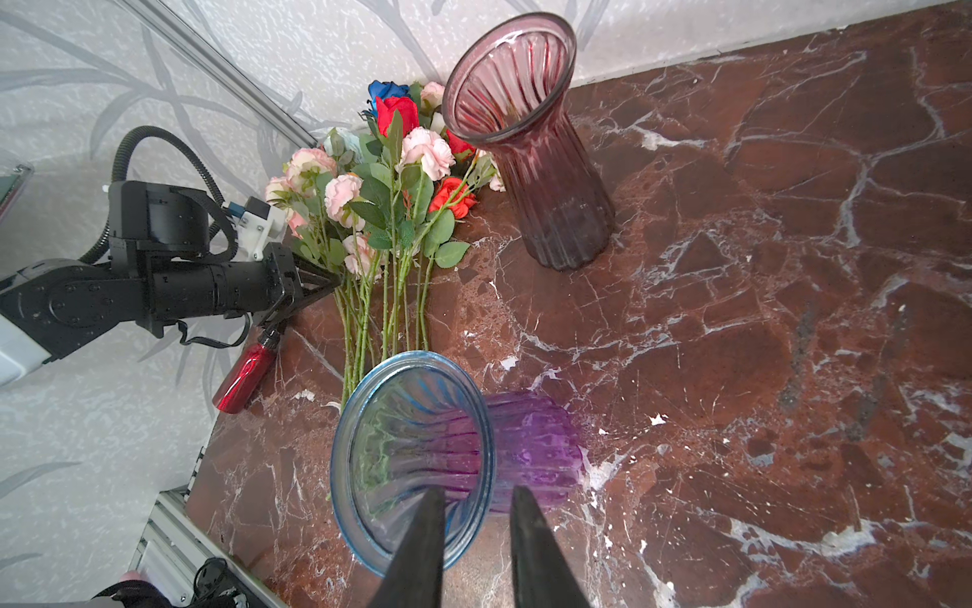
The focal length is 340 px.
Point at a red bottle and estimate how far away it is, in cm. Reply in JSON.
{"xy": [244, 379], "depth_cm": 57.1}
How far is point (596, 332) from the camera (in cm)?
36.6
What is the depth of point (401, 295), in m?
0.508
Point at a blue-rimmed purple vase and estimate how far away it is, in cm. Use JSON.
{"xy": [415, 447], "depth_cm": 22.2}
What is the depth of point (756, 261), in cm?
31.9
